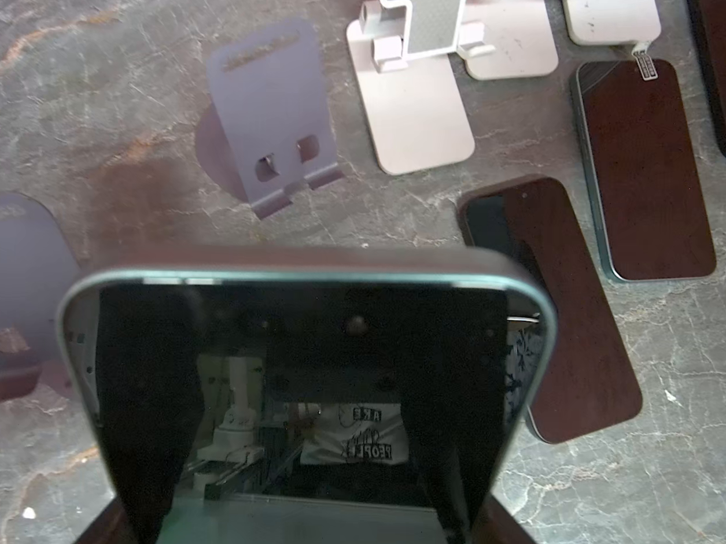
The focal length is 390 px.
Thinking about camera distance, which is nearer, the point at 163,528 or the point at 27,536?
the point at 163,528

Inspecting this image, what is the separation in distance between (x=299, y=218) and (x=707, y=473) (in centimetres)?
28.7

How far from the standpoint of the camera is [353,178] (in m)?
0.27

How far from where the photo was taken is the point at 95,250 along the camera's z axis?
0.22 m

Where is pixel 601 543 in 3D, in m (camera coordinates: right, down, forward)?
(0.134, 0.147, 0.252)

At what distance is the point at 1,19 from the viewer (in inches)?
9.34

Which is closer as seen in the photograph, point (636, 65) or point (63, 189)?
point (63, 189)

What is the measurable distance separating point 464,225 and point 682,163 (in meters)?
0.15

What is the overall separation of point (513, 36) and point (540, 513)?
294mm

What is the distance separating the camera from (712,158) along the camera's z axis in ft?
1.05

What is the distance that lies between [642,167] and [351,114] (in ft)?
0.65

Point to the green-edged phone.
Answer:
(306, 380)

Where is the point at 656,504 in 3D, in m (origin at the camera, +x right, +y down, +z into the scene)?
(0.169, 0.129, 0.263)

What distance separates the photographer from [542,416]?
0.25 m

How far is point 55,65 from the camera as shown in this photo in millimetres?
239

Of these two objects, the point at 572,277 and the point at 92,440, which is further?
the point at 572,277

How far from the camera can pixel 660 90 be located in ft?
1.01

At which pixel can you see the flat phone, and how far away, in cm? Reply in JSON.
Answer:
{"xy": [583, 329], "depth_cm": 26.8}

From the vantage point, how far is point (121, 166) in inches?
9.27
